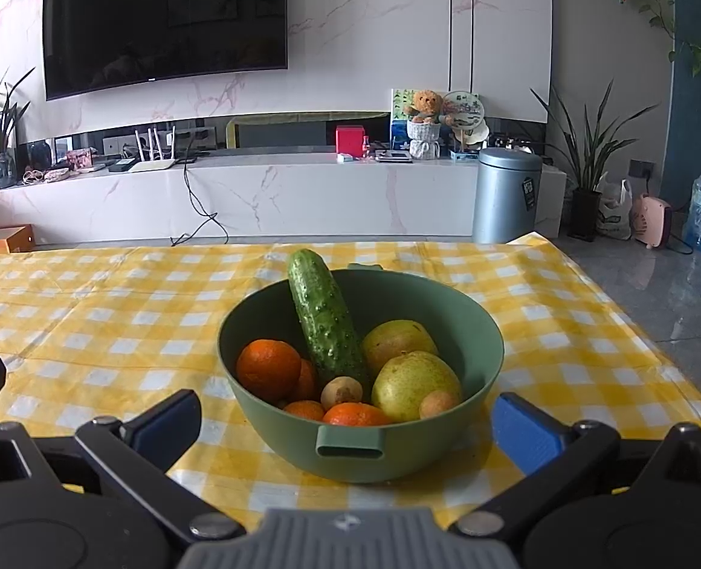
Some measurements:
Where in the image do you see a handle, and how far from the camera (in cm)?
(350,440), 21.2cm

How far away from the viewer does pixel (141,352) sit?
Around 41.2cm.

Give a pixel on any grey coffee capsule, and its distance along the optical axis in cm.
I don't see any grey coffee capsule in this image.

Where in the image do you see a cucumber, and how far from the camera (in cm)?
(326,327), 32.6cm

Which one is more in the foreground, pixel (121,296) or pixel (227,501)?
Pixel (227,501) is nearer.

